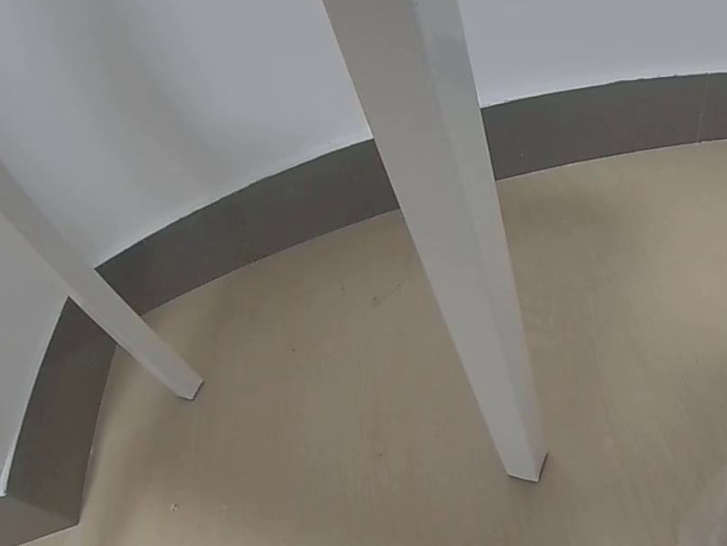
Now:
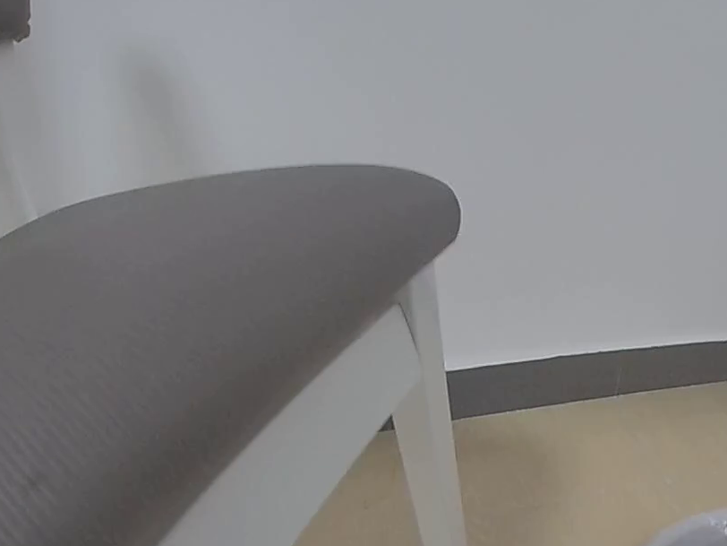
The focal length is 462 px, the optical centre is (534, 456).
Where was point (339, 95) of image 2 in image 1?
out of view
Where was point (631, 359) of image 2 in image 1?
[719, 92]
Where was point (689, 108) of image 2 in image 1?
out of view
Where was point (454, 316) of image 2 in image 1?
[470, 34]
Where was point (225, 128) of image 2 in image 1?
out of view
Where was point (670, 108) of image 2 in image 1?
out of view
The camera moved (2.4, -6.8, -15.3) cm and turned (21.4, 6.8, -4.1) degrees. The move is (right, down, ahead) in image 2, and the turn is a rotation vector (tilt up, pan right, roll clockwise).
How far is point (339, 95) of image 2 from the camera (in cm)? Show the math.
In image 1: out of view, so can't triangulate
Depth ≈ 38.9 cm
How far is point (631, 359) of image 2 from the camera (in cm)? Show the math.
In image 1: (719, 92)
Lens distortion: too large to triangulate
Depth ≈ 74.8 cm
